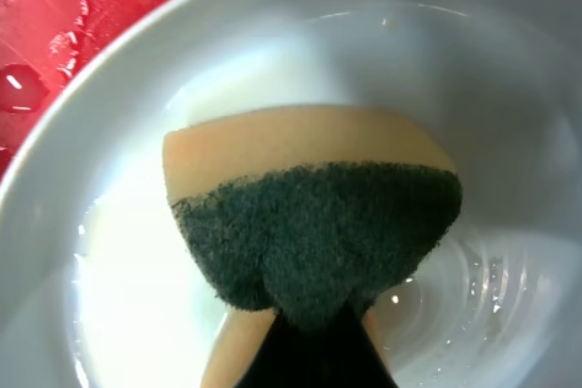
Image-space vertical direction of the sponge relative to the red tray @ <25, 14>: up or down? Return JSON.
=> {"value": "down"}
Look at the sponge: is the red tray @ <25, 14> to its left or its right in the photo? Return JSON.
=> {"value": "left"}
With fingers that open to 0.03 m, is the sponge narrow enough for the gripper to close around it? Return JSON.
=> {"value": false}
